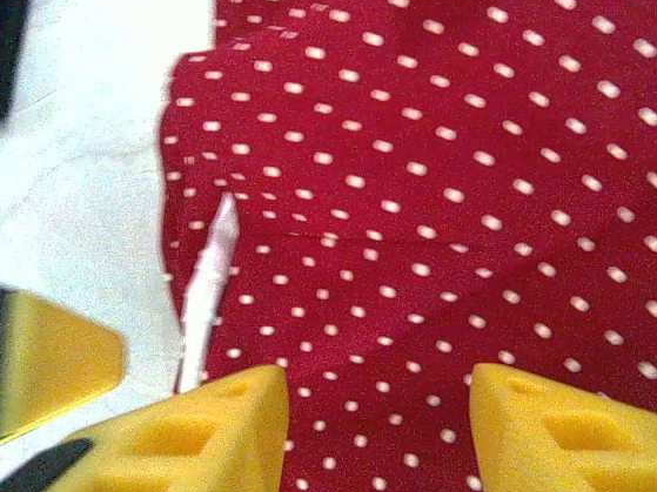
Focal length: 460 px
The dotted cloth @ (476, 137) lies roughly 7.2 cm from the fingertips.
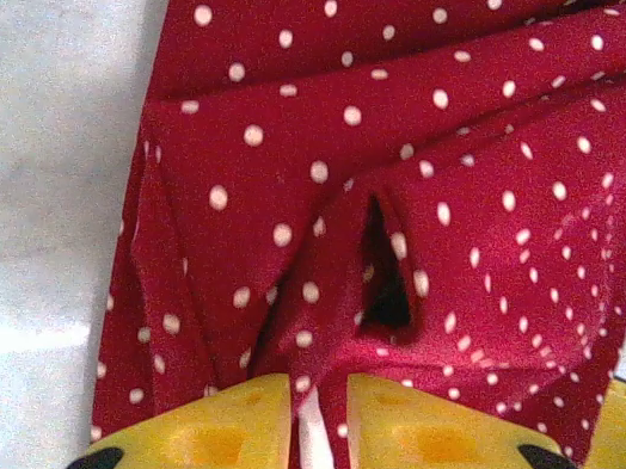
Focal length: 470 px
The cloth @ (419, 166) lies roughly 4.9 cm from the fingertips.
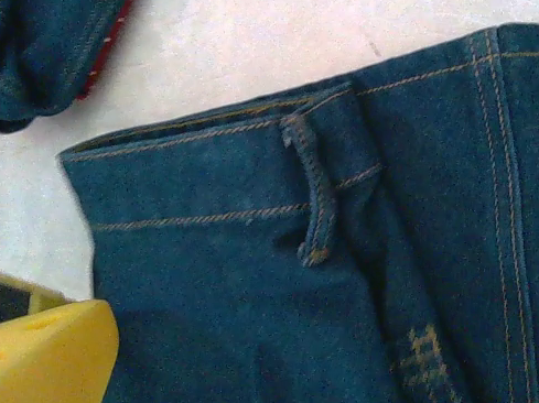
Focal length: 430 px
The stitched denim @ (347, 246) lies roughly 9.1 cm from the fingertips.
